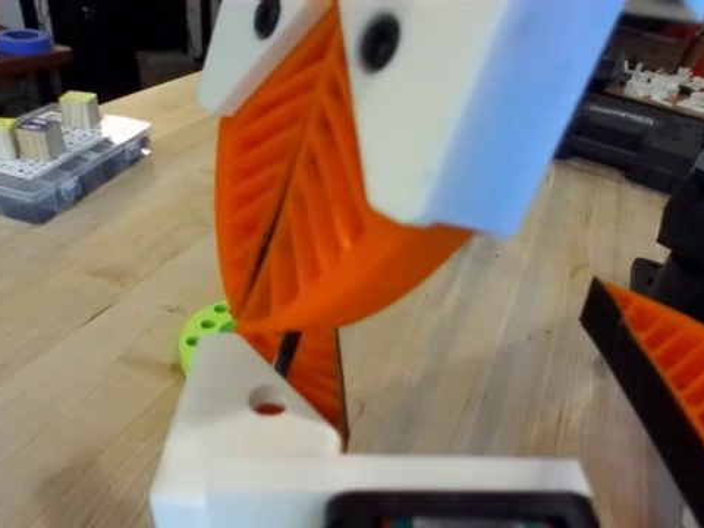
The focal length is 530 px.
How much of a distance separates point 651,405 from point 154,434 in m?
0.29

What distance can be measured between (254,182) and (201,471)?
0.190 ft

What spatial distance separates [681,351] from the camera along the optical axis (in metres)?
0.12

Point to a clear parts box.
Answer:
(18, 195)

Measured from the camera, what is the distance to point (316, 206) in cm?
9.1

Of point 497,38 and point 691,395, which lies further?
point 691,395

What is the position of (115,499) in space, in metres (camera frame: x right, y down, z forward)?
(-0.128, 0.127, 0.284)

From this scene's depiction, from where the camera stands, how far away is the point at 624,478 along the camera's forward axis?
1.114ft

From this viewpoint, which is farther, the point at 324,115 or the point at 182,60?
the point at 182,60

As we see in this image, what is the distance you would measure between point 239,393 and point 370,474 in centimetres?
2.7

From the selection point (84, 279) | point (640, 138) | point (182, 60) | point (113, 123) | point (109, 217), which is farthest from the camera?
point (182, 60)

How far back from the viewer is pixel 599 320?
0.14 metres

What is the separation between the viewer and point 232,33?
0.331 ft

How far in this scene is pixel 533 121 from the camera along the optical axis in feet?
0.21

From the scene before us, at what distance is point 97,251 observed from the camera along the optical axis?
46.0cm

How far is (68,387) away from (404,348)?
0.23m

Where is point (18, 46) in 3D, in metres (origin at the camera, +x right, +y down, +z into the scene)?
(-0.835, -0.545, 1.320)

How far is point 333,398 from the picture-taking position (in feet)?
0.35
